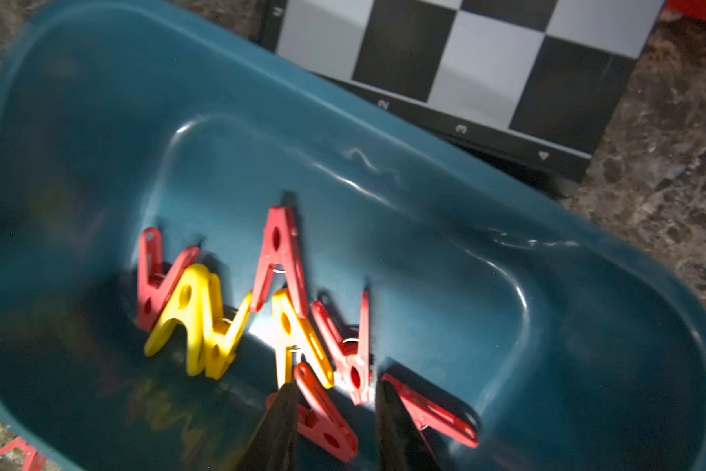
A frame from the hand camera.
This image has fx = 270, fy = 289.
the black-and-grey checkered board at x=507, y=74 vertical alignment error from the gripper axis, hand camera = 3.8 inches up.
finger-to-red clothespin at x=350, y=354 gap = 2.0 inches.
the yellow clothespin at x=295, y=332 L/R of the jaws = Left.
the yellow clothespin at x=295, y=332 distance along gripper axis = 1.8 inches.
lateral move to align with the black-and-grey checkered board at x=507, y=74 = 2.5 inches right.
